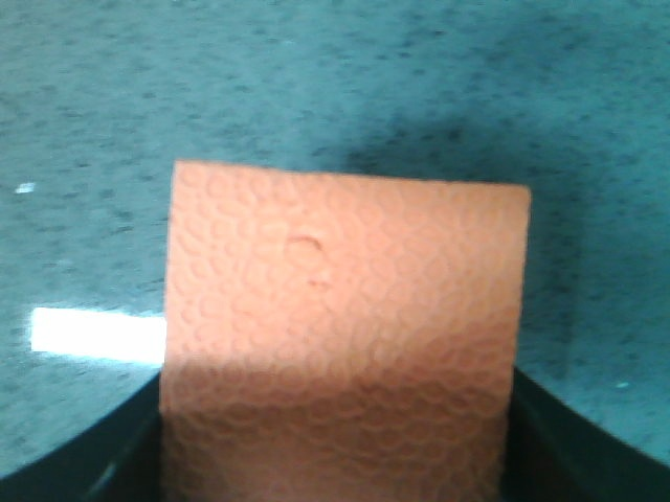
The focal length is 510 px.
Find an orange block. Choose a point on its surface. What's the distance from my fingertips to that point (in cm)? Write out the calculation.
Where the fingertips would meet: pixel (344, 380), depth: about 11.7 cm
Orange block: pixel (342, 307), depth: about 8.4 cm
Forward = object depth - fingertip depth = 8.4 - 11.7 = -3.3 cm
Right of the fingertips: about -0.1 cm
Down from the fingertips: about -2.1 cm
Total distance = sqrt(forward^2 + right^2 + down^2) = sqrt((-3.3)^2 + (-0.1)^2 + (-2.1)^2) = 3.9 cm
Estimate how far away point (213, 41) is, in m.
0.196
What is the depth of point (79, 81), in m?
0.198
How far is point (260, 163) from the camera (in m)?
0.197
